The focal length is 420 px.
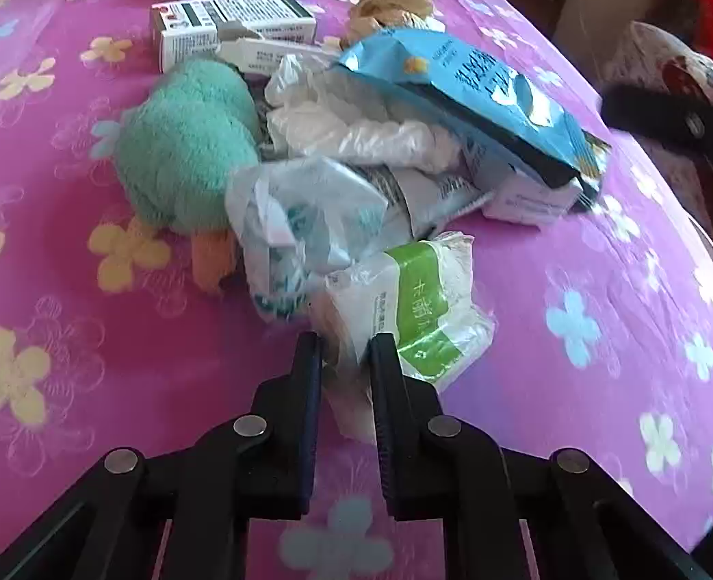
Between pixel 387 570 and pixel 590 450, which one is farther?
pixel 590 450

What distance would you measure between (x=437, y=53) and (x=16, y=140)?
0.216 metres

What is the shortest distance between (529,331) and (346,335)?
109mm

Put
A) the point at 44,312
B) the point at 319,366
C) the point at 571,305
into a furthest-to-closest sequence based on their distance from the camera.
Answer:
the point at 571,305 → the point at 44,312 → the point at 319,366

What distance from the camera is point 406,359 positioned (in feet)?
0.420

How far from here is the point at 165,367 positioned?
0.445ft

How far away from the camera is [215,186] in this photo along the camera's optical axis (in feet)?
0.402

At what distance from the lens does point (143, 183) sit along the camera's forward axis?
0.129m

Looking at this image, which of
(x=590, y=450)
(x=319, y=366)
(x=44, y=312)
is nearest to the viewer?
(x=319, y=366)

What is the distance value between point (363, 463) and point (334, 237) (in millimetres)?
78

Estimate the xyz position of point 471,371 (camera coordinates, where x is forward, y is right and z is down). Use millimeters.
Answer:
(168, 47, 34)

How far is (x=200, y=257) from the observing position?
0.139 m

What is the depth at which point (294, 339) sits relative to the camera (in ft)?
0.509

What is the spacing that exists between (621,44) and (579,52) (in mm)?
724

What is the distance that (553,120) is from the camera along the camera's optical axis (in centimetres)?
16.7

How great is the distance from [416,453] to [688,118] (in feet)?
0.391

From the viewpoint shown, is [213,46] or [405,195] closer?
[405,195]

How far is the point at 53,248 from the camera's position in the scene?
142mm

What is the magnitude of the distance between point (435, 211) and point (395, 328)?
0.234 feet

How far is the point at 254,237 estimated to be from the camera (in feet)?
0.375

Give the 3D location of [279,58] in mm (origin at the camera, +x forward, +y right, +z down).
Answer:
(182, -38, -112)

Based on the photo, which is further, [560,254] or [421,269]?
[560,254]

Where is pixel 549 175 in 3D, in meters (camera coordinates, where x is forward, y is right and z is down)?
(0.151, 0.077, -0.044)
